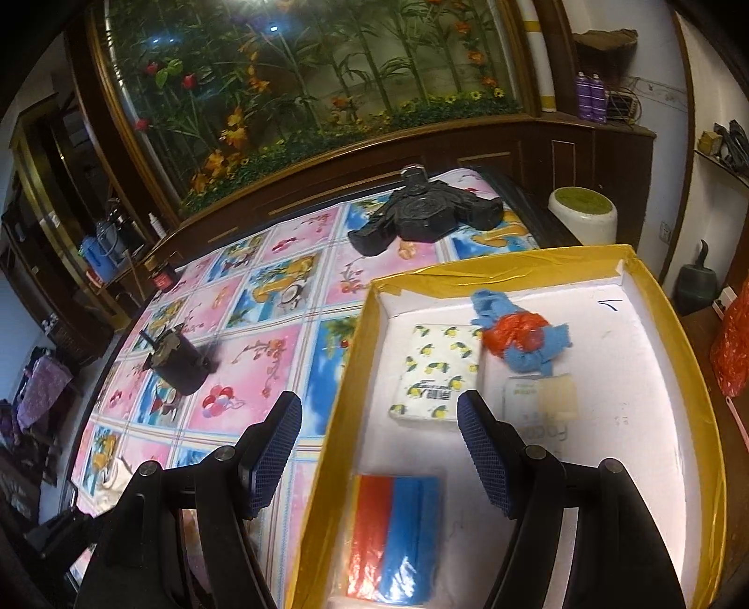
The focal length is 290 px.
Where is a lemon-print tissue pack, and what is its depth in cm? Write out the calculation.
Location: (435, 375)
Edges: (403, 366), (477, 376)
Apparent size = sqrt((477 - 403)^2 + (376 - 366)^2) = 75 px
Actual size: about 4.9 cm
Distance from the camera = focal length * actual size / apparent size = 290 * 4.9 / 75 = 18.9 cm
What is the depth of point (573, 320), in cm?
18.9
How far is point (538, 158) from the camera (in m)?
0.919
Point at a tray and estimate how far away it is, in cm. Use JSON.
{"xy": [327, 459], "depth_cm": 15.3}
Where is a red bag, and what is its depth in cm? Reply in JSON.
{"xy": [520, 337], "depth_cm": 16.9}
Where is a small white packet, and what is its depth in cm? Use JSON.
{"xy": [534, 402], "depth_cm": 14.6}
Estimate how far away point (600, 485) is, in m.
0.054
